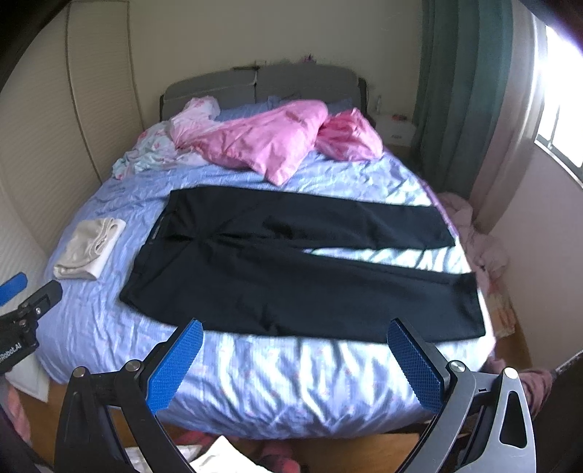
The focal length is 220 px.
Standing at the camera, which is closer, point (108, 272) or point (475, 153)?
point (108, 272)

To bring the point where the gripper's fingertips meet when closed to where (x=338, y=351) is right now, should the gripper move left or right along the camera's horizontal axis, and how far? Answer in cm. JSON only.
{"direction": "right", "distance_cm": 8.7}

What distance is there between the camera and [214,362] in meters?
0.394

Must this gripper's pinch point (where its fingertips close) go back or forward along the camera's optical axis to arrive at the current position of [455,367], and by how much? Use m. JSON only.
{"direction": "back", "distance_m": 0.066}

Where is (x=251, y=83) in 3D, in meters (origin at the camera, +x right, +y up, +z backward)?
(-0.366, 1.416, -1.484)

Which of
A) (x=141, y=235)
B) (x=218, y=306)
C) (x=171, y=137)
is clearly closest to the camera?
(x=218, y=306)

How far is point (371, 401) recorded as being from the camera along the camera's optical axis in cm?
36.4

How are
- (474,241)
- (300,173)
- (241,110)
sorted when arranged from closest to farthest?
(300,173)
(474,241)
(241,110)

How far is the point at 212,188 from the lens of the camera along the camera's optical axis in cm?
69.1

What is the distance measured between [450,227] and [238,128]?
867mm

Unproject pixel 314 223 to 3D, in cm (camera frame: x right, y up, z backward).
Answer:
(5.4, 7.3, -60.7)

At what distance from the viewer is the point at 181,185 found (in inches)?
29.09

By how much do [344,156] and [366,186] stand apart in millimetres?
180

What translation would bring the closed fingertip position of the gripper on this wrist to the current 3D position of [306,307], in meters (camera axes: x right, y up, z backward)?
(0.025, -0.088, -0.337)

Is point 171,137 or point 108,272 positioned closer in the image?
point 108,272

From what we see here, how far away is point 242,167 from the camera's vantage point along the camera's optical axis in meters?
0.792

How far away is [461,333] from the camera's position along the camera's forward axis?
0.391m

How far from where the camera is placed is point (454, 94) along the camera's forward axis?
1.041m

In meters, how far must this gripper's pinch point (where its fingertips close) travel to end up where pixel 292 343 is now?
0.335

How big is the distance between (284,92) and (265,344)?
183.9 cm

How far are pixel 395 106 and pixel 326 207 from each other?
1971mm

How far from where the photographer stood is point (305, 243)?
0.564 meters

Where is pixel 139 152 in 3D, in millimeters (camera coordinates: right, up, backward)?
(-933, 588, -1012)

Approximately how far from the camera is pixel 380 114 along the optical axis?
1.822 meters

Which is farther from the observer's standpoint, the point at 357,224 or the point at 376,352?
the point at 357,224

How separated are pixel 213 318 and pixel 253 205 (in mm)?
350

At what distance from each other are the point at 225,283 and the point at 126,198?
0.649 meters
